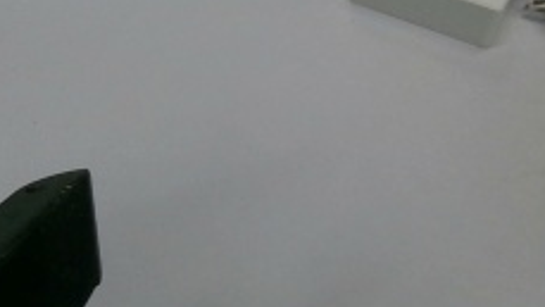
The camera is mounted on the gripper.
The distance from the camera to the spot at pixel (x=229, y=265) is 18.0 centimeters.
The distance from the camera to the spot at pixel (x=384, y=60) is 27.8 centimeters.
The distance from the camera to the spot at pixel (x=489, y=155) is 23.2 centimeters.
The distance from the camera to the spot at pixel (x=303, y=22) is 29.9 centimeters.
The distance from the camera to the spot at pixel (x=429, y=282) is 18.2 centimeters.
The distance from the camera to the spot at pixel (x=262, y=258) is 18.4 centimeters.
